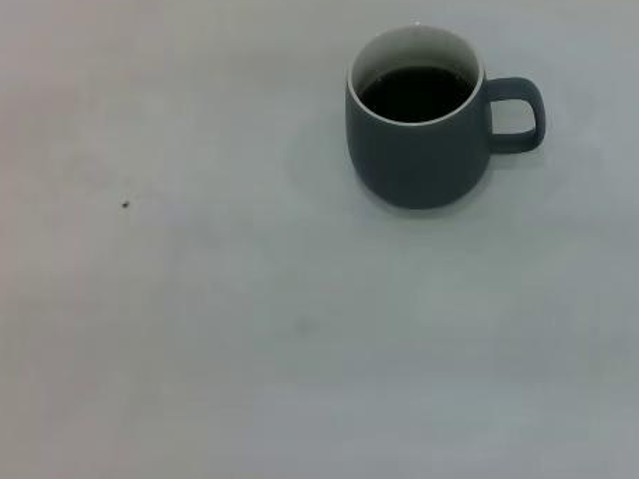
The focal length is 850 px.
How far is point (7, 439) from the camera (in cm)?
50.9
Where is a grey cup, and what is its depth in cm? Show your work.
Pixel: (411, 166)
Edges: (382, 34), (479, 179)
Size in pixels = √((479 − 382)² + (179 − 34)²) = 174 px
True size ≈ 11.5 cm
Distance from the camera = focal length × true size ÷ size in pixels = 850 × 11.5 ÷ 174 = 56.2 cm
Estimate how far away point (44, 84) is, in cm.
63.8
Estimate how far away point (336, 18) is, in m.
0.671
